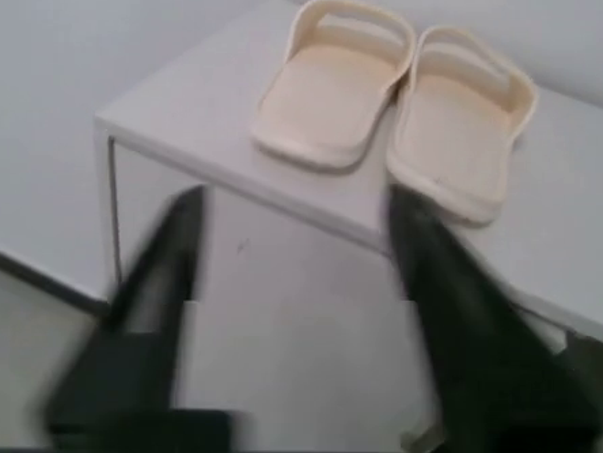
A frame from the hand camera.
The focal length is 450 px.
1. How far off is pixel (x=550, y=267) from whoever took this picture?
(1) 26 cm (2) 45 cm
(1)
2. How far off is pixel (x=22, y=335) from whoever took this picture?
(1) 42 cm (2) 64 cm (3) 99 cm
(3)
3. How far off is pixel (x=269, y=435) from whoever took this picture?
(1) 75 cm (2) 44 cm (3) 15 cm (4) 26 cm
(2)
